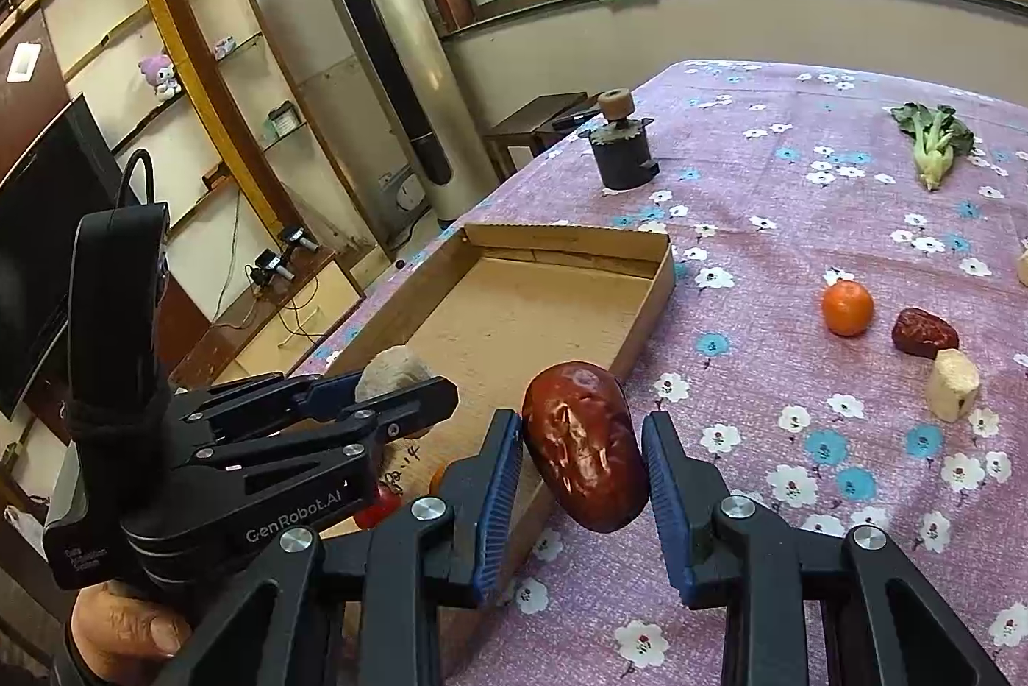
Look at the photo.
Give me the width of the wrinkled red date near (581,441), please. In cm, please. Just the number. 2.7
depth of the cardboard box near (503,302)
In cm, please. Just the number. 36.2
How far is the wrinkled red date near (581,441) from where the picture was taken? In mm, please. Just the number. 107
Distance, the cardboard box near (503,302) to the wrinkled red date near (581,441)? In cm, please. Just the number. 26.5
